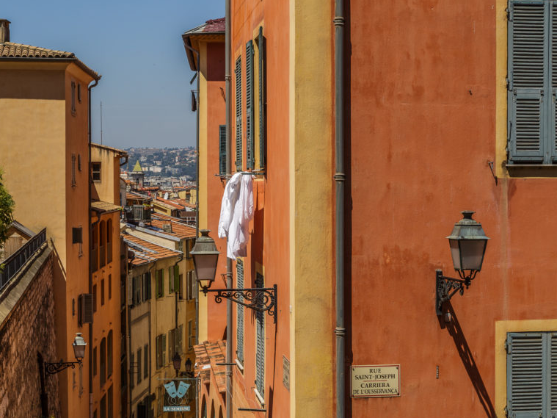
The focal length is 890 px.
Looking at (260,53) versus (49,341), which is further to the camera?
(49,341)

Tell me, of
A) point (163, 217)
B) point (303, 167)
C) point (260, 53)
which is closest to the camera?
point (303, 167)

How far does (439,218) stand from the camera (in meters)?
8.20

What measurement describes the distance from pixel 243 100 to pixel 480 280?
4.92 meters

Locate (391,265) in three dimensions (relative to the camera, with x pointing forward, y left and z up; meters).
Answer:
(8.13, -1.03, -0.52)

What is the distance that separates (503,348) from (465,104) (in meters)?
2.29

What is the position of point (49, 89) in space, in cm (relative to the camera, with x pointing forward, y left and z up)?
(2351, 608, 316)

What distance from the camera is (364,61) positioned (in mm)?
8078

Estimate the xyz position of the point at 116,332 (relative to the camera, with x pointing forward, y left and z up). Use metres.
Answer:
(33.98, 6.23, -4.74)

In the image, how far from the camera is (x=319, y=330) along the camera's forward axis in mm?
7989

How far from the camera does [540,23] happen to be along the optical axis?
27.1 ft

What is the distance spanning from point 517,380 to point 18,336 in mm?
9262

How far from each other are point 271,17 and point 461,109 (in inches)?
99.6

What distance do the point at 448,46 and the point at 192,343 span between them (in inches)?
1512

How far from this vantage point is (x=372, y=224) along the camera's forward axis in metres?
8.09

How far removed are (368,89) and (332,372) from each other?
257cm

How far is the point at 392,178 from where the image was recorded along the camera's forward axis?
812 cm

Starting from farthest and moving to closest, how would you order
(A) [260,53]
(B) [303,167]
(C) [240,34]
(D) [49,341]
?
(D) [49,341], (C) [240,34], (A) [260,53], (B) [303,167]

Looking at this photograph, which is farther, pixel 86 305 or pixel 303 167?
pixel 86 305

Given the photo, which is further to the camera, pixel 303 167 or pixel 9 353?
pixel 9 353

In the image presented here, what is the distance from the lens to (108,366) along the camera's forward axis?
32.1 meters

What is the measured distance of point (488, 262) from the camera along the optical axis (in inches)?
327

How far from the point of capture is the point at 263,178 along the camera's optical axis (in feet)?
33.6
